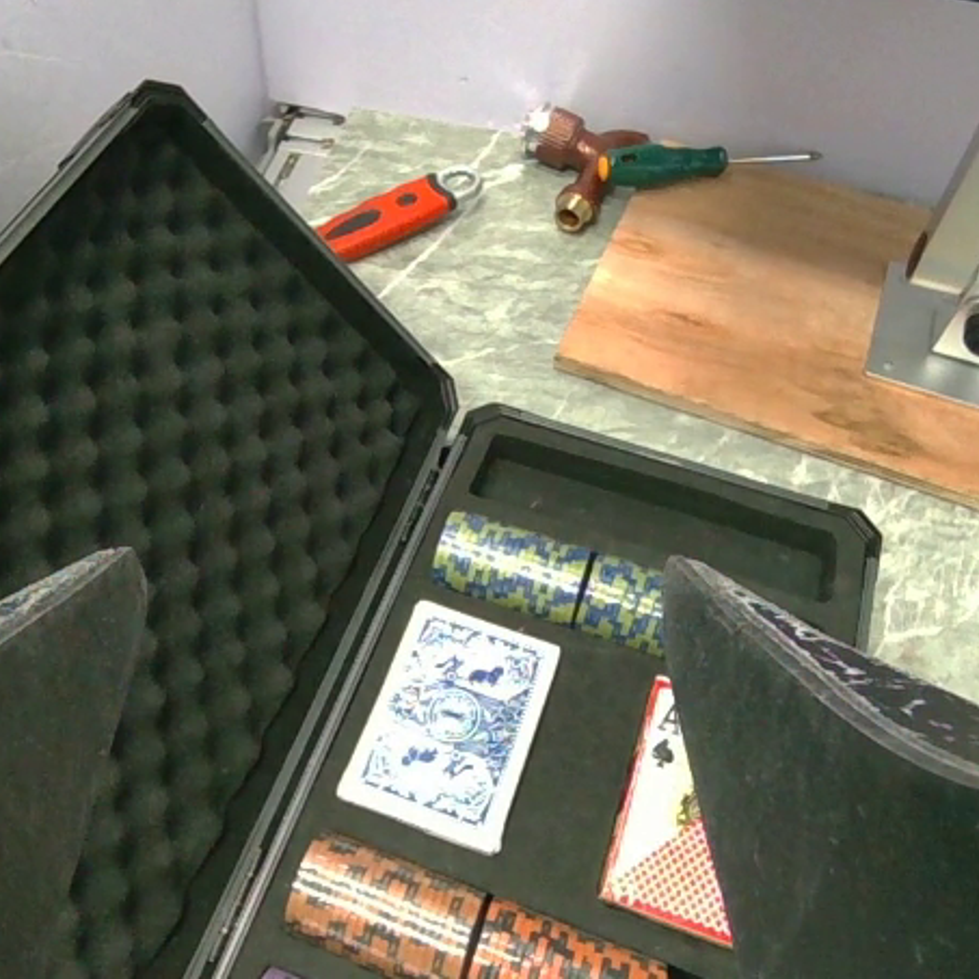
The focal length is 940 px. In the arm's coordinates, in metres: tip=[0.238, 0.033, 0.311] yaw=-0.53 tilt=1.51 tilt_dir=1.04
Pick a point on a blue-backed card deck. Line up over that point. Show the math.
Blue-backed card deck: pixel (454, 718)
Going straight down, the gripper lands at: (410, 890)
Gap right in the picture: about 0.017 m
Gap up in the picture: about 0.067 m
Picture right, in the arm's axes = (cos(yaw), sin(yaw)) = (cos(-0.53), sin(-0.53)) = (0.863, -0.506)
Picture up, in the arm's axes = (-sin(yaw), cos(yaw)) = (0.506, 0.863)
Move = gap right * picture right + gap up * picture up = 0.017 * (0.863, -0.506) + 0.067 * (0.506, 0.863) = (0.049, 0.049) m
Target = tip + move = (0.238, 0.033) + (0.049, 0.049) = (0.287, 0.082) m
Distance to move = sqrt(0.049^2 + 0.049^2) = 0.069 m
Lined up to begin with (within 0.02 m)? 0.069 >= 0.02, so no
